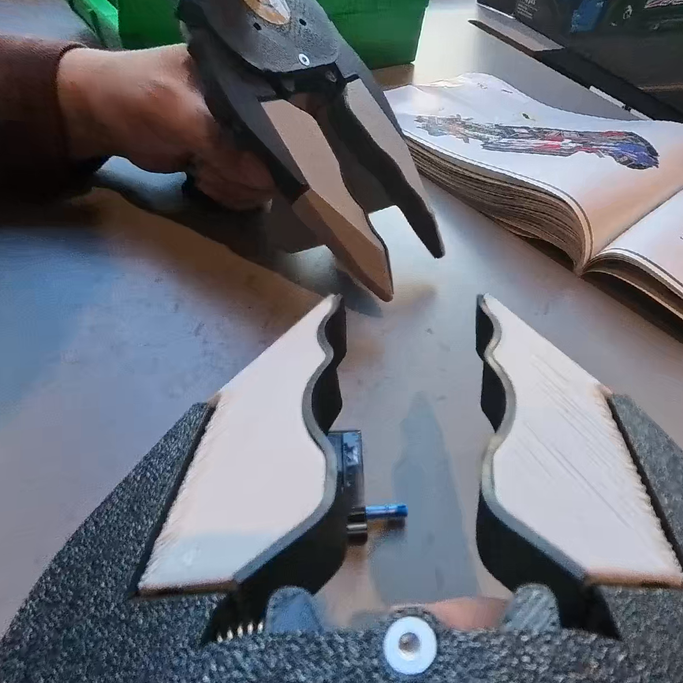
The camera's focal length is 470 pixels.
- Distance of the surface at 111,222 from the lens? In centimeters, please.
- ~29.9 centimeters
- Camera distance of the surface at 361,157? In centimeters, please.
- ~25.4 centimeters
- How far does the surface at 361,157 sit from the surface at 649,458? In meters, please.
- ~0.221 meters
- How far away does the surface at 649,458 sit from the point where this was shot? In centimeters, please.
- ~7.3 centimeters
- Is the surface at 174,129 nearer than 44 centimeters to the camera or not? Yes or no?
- yes
